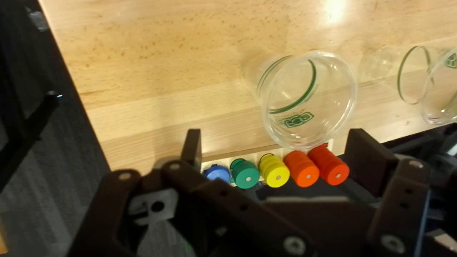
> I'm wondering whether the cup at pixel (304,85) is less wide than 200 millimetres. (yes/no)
yes
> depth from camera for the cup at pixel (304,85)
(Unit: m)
Roughly 0.360 metres.
